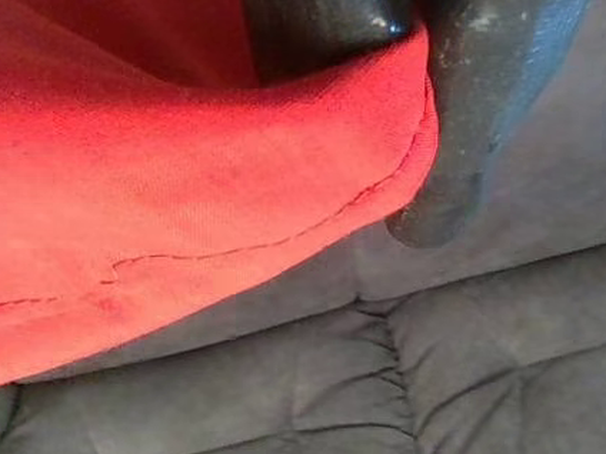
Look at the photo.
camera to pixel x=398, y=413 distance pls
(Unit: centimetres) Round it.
around 73 cm
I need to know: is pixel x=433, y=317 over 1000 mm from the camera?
no
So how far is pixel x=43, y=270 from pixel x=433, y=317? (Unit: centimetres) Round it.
around 71 cm
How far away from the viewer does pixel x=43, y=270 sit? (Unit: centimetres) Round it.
around 7 cm
